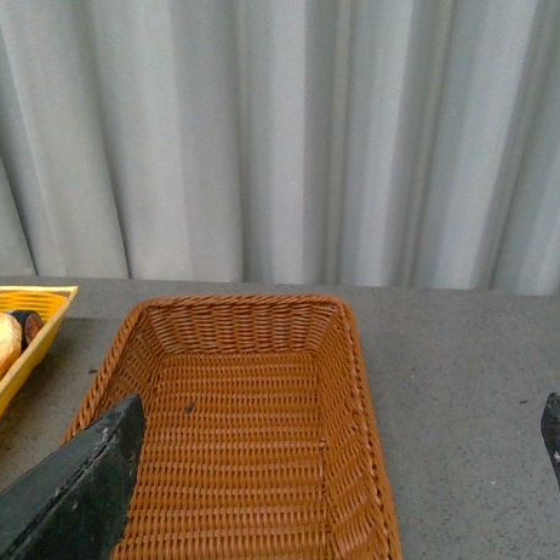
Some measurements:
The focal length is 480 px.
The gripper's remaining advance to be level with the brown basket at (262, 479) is 19.6 cm.
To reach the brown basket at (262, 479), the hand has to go left.
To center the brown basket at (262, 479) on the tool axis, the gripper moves 3.5 cm left and 26.4 cm down.
